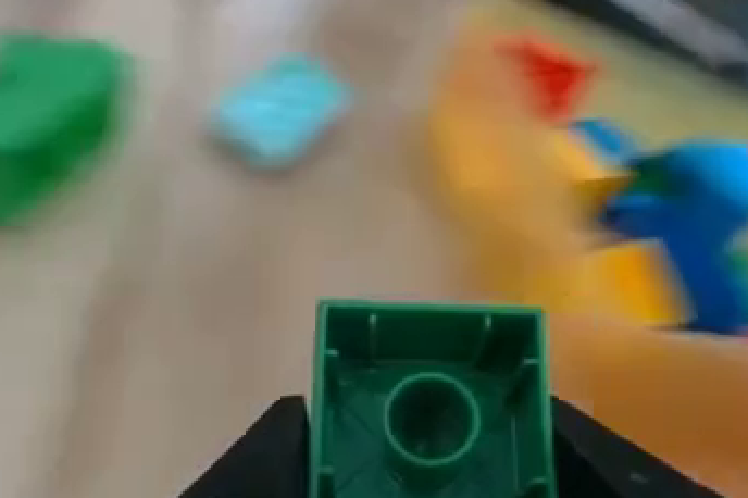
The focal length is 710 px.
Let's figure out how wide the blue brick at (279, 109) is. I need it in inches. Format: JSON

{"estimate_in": 1.4}

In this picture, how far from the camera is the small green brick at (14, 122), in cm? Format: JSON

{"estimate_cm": 18.9}

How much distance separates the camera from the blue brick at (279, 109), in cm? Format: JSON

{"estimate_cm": 27.5}

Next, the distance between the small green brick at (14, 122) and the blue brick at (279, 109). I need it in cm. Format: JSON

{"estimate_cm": 11.0}

